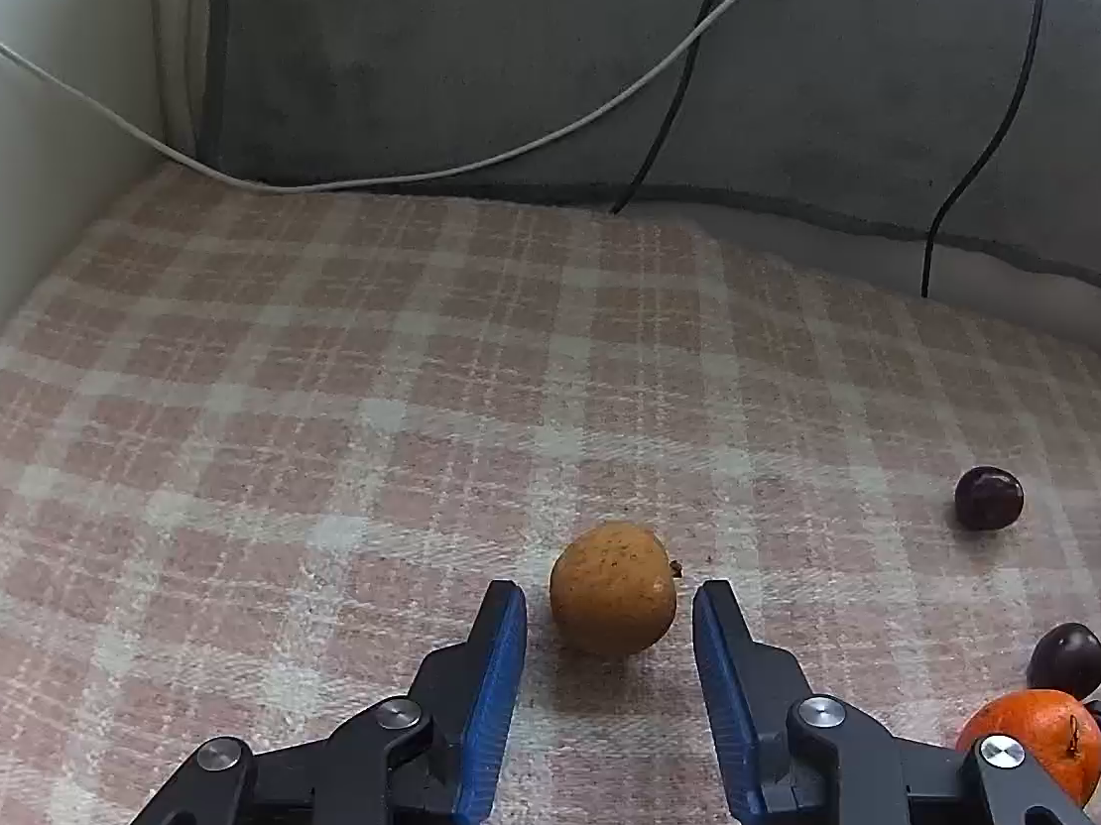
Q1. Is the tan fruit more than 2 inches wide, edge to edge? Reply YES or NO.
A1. NO

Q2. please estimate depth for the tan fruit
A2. ~4.5 inches

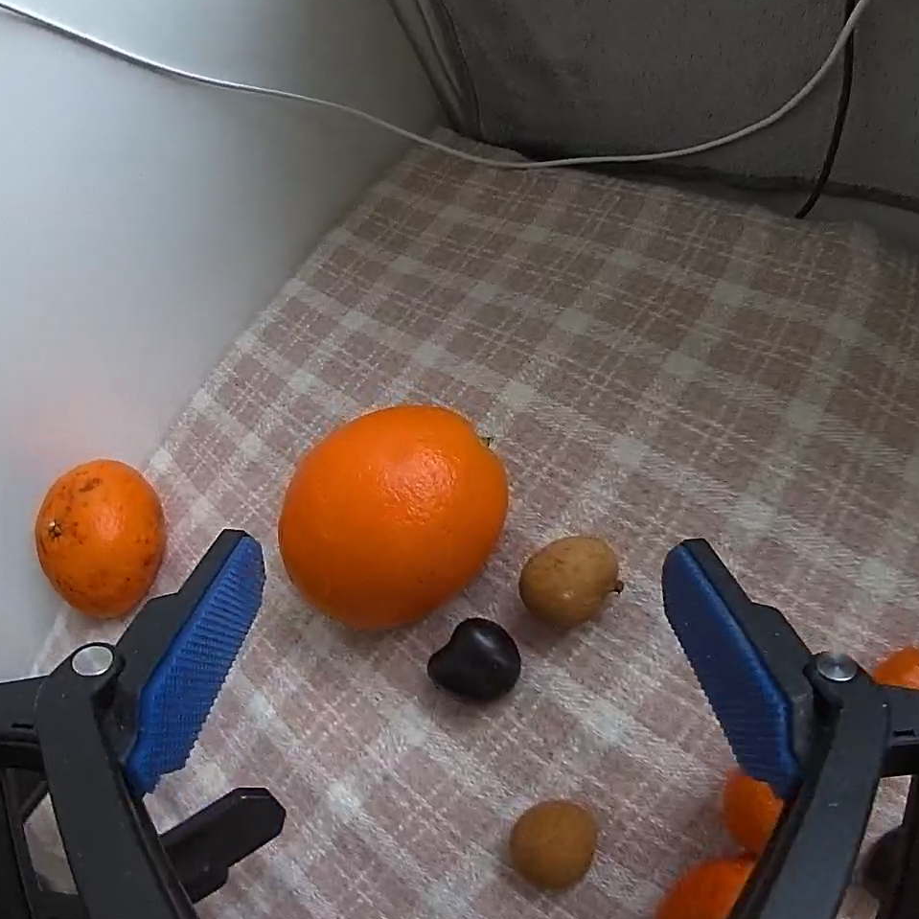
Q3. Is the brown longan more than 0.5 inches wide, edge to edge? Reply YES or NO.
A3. YES

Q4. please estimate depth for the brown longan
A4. ~6.2 inches

